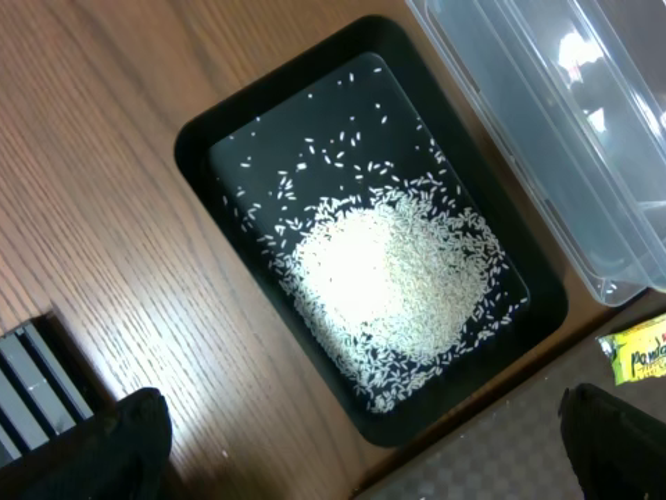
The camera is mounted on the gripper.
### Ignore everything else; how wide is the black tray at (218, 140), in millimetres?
198 millimetres

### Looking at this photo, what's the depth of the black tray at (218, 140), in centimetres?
33.6 centimetres

